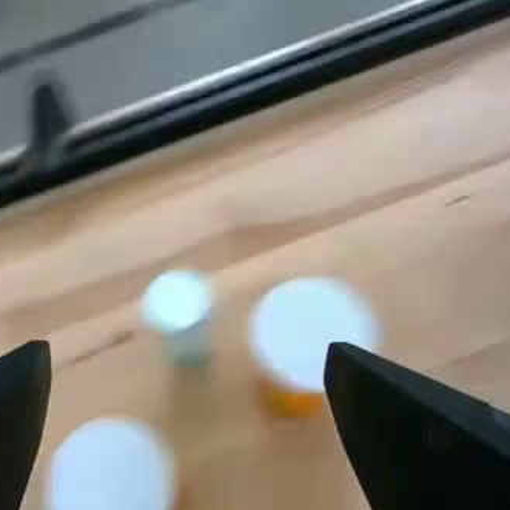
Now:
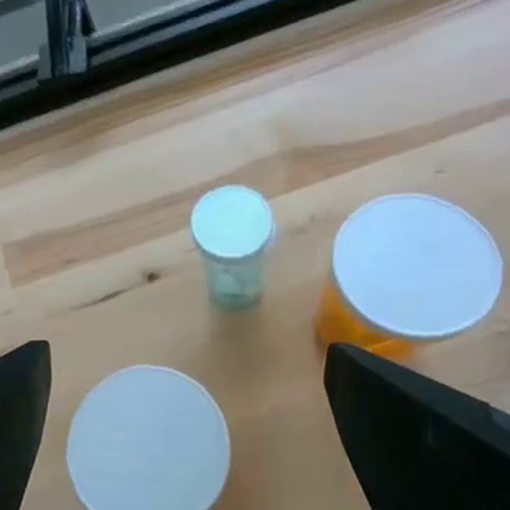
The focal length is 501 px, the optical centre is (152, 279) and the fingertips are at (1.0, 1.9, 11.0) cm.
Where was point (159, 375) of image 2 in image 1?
[122, 425]
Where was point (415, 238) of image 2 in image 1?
[313, 314]
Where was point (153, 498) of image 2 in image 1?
out of view
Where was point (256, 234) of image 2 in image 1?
[197, 308]
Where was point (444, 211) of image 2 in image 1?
[332, 295]
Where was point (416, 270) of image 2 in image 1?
[315, 339]
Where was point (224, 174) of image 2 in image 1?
[179, 250]
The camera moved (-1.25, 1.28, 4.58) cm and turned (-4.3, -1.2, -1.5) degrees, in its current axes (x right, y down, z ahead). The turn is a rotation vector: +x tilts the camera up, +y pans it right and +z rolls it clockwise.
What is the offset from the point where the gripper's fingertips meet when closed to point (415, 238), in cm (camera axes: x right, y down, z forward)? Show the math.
Match in image 1: (313, 314)
Lens distortion: small
With the camera's turn undone = (313, 314) rotated by (4.3, 1.2, 1.5) degrees = (324, 281)
Parallax in x = 324 - 415 = -91 px
Pixels from centre = 324 - 152 = 172 px
Depth = (focal length * move right - pixels from centre * move ahead) / parallax = (501 * (-1.25) - 172 * 4.58) / (-91) = (-626.25 - 787.76) / (-91) = -1414.01 / (-91) = 15.5 cm
Right of the camera = (x - centre x) * depth / focal length = (415 - 152) * 15.5 / 501 = 8.1 cm
Down from the camera = (y - centre y) * depth / focal length = (238 - 279) * 15.5 / 501 = -1.3 cm
Offset = (right, down, depth) - fingertips = (8.1, -1.3, 15.5) - (1.0, 1.9, 11.0) = (7.1, -3.2, 4.5) cm
Between the fingers? no
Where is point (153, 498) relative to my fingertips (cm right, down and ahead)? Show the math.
Match in image 1: out of view, so can't triangulate
Depth by eye: about 13.0 cm
Right of the camera = (x - centre x) * depth / focal length = (153 - 152) * 13.0 / 501 = 0.0 cm
Down from the camera = (y - centre y) * depth / focal length = (498 - 279) * 13.0 / 501 = 5.7 cm
Offset = (right, down, depth) - fingertips = (0.0, 5.7, 13.0) - (1.0, 1.9, 11.0) = (-1.0, 3.8, 2.0) cm
Between the fingers? no
